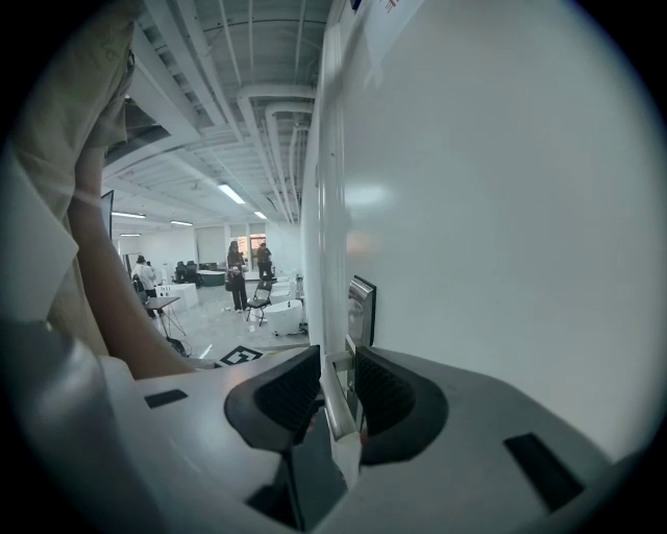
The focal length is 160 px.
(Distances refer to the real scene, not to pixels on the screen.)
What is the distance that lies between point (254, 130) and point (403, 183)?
1.625 m

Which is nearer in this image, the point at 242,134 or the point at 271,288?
the point at 242,134

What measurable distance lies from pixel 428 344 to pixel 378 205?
141 mm

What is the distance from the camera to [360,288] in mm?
214

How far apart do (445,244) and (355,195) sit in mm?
173

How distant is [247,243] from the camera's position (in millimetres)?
3716

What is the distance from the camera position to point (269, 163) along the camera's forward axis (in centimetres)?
165.0

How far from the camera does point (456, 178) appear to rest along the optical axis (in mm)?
69

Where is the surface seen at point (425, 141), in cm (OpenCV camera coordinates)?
(6.2, -9.0, 8.4)

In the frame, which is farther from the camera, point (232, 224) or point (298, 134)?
point (232, 224)

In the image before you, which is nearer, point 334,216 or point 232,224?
point 334,216

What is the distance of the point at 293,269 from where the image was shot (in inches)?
159.27

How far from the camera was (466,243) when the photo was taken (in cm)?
7.1

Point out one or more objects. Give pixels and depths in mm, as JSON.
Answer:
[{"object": "door handle", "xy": [335, 406], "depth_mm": 151}]

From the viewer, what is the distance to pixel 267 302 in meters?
2.978

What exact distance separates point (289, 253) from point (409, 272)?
4129 mm

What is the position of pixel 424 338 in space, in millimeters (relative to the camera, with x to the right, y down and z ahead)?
(65, 51, 104)

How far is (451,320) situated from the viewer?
3.21 inches
